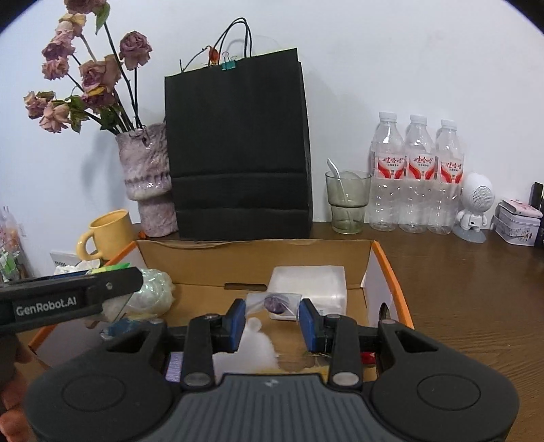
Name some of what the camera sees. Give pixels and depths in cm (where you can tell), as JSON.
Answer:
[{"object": "black paper bag", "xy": [238, 146], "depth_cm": 38.7}, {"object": "tin", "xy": [517, 221]}, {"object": "crumpled clear wrapper", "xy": [153, 289]}, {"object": "white flat pack", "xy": [309, 284], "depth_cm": 26.7}, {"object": "spoon", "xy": [334, 168], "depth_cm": 47.3}]

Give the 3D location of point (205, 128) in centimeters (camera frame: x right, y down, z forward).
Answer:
(-11.5, -19.8, 38.6)

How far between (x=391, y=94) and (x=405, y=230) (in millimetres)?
269

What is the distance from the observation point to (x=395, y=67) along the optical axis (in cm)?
34.8

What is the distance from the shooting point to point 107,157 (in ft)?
1.912

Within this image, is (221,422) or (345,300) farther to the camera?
(345,300)

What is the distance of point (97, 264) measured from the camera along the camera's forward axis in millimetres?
405

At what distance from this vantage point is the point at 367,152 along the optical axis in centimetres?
44.7

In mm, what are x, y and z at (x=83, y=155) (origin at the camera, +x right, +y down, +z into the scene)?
(-602, -284, 598)

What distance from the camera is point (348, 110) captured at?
41.6cm

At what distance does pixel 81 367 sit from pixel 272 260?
0.874ft

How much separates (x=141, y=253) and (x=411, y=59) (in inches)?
23.21

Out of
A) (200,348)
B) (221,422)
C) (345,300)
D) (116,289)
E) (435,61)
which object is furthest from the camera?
(435,61)

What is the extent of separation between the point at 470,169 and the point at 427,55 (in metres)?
0.252

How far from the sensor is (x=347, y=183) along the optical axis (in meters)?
0.407

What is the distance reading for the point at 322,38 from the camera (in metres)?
0.354

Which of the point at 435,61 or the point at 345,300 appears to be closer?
the point at 345,300

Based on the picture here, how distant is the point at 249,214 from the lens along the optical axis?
0.433 metres
